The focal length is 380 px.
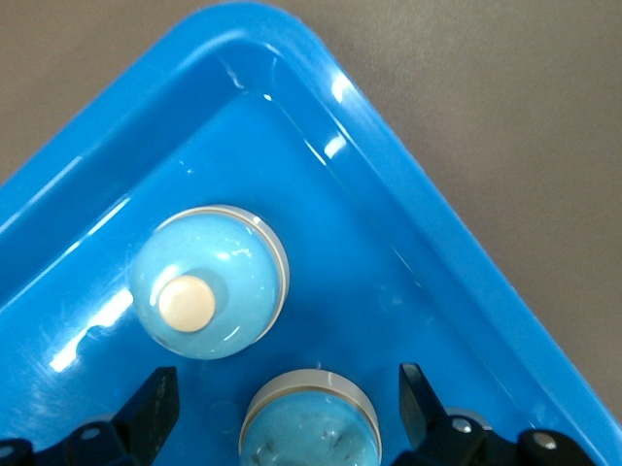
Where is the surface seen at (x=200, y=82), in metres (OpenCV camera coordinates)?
(-0.043, -0.058, 0.141)

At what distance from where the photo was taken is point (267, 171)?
16.6cm

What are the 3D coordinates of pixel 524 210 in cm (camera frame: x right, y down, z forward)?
(9.4, -1.1, 16.6)

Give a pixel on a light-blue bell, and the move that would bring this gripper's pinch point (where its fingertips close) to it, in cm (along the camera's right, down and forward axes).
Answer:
(309, 427), offset (0.9, 1.6, -1.7)

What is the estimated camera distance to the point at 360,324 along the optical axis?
172mm

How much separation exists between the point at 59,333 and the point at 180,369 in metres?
0.06

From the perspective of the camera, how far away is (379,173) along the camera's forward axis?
0.445 ft

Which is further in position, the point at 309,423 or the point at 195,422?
the point at 195,422

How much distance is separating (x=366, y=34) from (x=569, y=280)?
141mm

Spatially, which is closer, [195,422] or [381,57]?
[381,57]

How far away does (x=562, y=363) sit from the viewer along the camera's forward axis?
0.14 metres

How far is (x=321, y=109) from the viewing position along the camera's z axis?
0.14 metres

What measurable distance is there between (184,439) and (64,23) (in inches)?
7.88

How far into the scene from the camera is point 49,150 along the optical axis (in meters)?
0.14

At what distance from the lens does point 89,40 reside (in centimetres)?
16.5

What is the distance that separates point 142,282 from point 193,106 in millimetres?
72

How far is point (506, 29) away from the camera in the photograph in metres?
0.16
